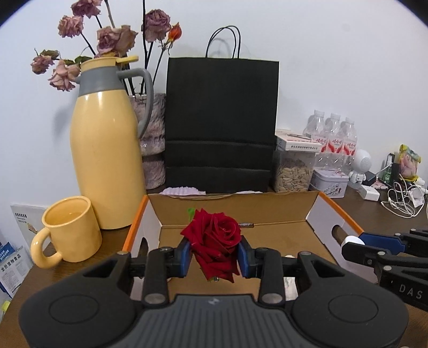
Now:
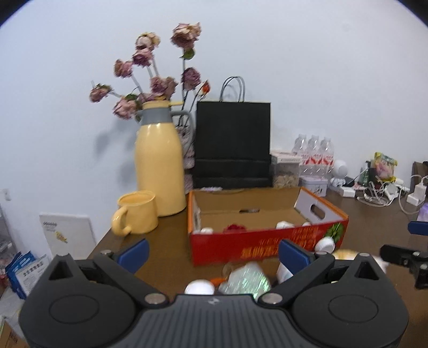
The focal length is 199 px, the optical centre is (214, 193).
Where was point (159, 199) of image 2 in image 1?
[101, 207]
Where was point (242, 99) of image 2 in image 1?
[237, 56]
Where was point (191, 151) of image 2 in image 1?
[159, 129]
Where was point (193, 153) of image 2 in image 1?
[162, 132]
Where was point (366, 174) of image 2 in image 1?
[389, 170]
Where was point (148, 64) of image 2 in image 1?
[97, 12]
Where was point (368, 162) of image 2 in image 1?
[392, 156]
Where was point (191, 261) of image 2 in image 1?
hidden
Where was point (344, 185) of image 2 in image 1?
[364, 182]
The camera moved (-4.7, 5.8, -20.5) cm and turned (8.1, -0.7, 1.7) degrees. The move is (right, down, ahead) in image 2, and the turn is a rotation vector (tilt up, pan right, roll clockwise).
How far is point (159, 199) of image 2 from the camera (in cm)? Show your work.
Match in image 1: (101, 207)
Lens distortion: too large to triangulate
Depth: about 51.8 cm
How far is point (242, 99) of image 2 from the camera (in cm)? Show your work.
Match in image 1: (237, 56)
Lens distortion: too large to triangulate
Depth: about 69.8 cm
